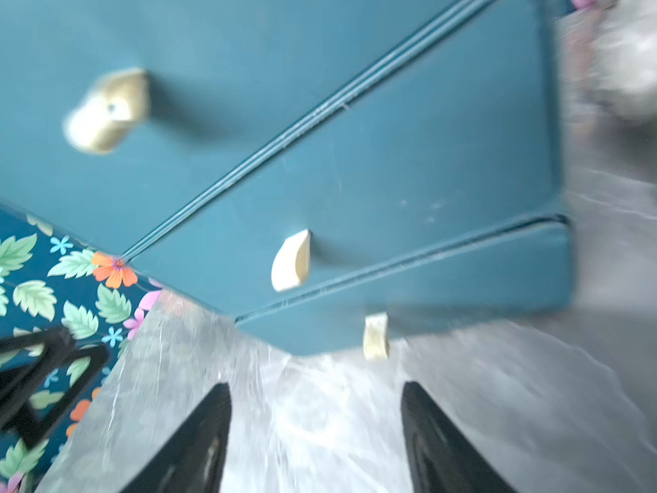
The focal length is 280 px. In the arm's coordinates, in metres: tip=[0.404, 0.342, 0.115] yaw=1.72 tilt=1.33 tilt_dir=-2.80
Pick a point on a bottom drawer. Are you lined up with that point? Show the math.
Bottom drawer: pixel (455, 290)
Where the gripper would land if lowered straight down: (412, 456)
Gap right in the image ≈ 0.055 m
Gap up in the image ≈ 0.049 m
Image right, in the arm's axes = (cos(yaw), sin(yaw)) = (cos(1.72), sin(1.72)) = (-0.149, 0.989)
Image up, in the arm's axes = (-sin(yaw), cos(yaw)) = (-0.989, -0.149)
Move = gap right × image right + gap up × image up = 0.055 × (-0.149, 0.989) + 0.049 × (-0.989, -0.149) = (-0.057, 0.047) m
New position = tip + move = (0.404, 0.342) + (-0.057, 0.047) = (0.347, 0.389) m
Distance to move = √((-0.057)² + 0.047²) = 0.074 m
Lined up (within 0.02 m)? 0.074 ≥ 0.02, so no
